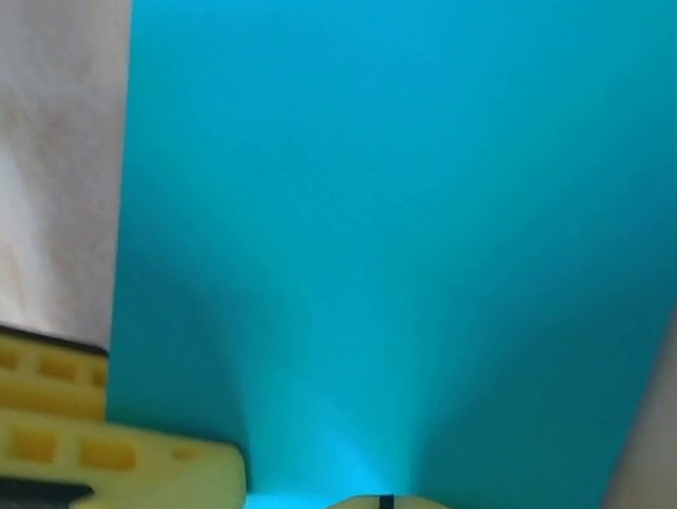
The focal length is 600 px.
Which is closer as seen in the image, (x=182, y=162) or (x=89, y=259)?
(x=182, y=162)

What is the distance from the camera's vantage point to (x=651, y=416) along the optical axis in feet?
0.229

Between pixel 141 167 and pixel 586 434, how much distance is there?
0.091 meters

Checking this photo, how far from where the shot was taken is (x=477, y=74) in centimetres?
7.7

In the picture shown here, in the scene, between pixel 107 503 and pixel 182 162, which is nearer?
pixel 107 503

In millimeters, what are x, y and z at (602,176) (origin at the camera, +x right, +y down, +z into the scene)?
(31, -9, 68)

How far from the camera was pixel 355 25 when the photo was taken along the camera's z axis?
88 millimetres

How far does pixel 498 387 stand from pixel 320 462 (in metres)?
0.043

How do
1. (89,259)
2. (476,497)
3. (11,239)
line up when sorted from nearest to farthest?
(476,497), (89,259), (11,239)

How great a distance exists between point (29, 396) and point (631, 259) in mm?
113

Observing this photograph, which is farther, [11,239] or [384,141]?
[11,239]

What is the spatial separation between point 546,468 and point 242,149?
70 millimetres

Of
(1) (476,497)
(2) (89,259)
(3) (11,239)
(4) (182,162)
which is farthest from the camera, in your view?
(3) (11,239)

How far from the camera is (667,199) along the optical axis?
6.4cm

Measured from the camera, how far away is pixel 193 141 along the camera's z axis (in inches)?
4.37

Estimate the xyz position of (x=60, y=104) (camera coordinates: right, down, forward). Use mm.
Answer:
(-71, -38, 163)

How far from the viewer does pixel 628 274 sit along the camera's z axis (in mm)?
68

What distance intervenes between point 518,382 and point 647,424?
1.7 centimetres

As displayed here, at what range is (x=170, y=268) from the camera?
119 mm

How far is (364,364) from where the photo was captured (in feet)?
0.325

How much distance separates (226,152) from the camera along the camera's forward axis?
0.107 metres

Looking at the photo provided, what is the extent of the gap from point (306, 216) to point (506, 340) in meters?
0.039

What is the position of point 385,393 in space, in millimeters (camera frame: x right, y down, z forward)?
(8, 23, 97)
